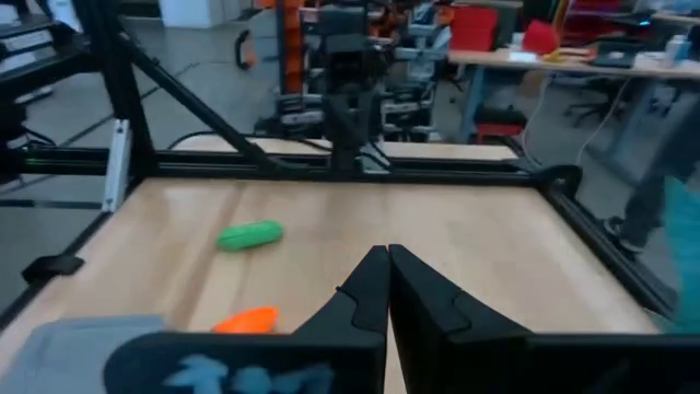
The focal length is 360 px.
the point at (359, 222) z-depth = 52.3 centimetres.
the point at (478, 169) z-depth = 66.5 centimetres.
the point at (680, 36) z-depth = 214.5 centimetres.
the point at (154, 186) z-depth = 56.6 centimetres.
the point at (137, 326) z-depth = 33.7 centimetres.
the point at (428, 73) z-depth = 197.3 centimetres.
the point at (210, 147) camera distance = 66.6 centimetres.
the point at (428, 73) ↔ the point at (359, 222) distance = 167.7 centimetres.
